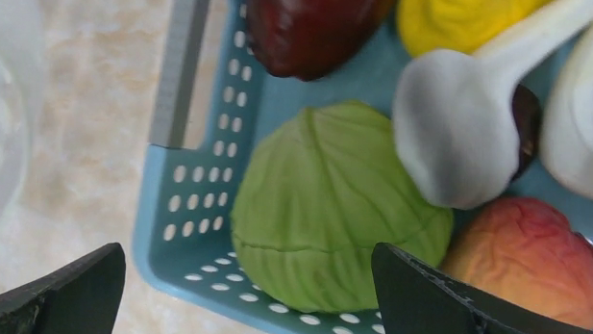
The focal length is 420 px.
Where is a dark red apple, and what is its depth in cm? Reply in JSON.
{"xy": [319, 0], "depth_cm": 17.5}
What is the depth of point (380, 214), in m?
0.153
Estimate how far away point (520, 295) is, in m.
0.157
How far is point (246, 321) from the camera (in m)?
0.177
